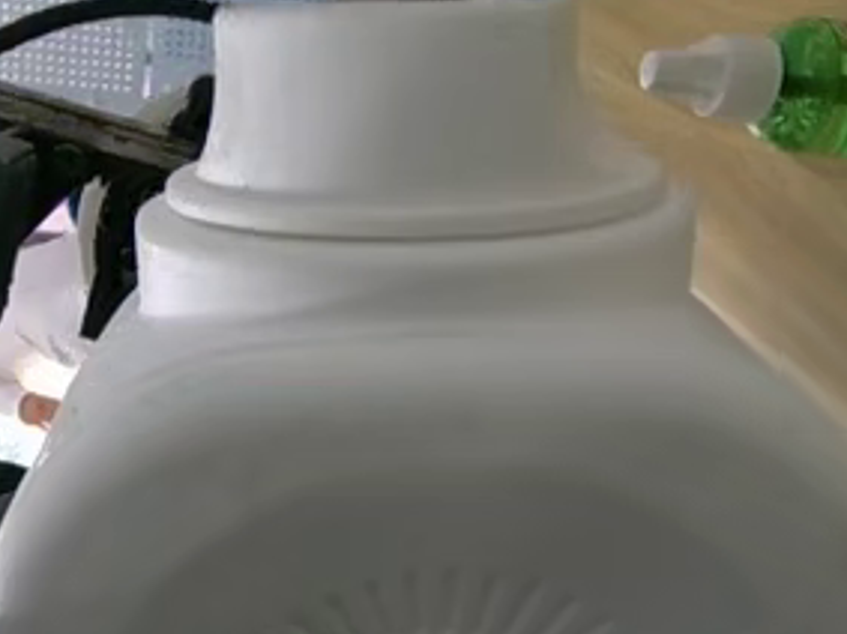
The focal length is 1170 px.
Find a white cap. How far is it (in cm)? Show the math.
Position in the image: (725, 79)
Opposite edges: (641, 80), (779, 80)
Apparent span = 779 - 641 = 138 px
Real span ≈ 4.5 cm
Depth = focal length * real span / apparent span = 1170 * 4.5 / 138 = 38.2 cm
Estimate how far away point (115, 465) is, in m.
0.06
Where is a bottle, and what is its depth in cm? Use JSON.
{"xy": [818, 85], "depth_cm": 36.6}
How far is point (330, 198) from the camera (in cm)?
6.7
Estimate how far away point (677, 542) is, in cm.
6.4
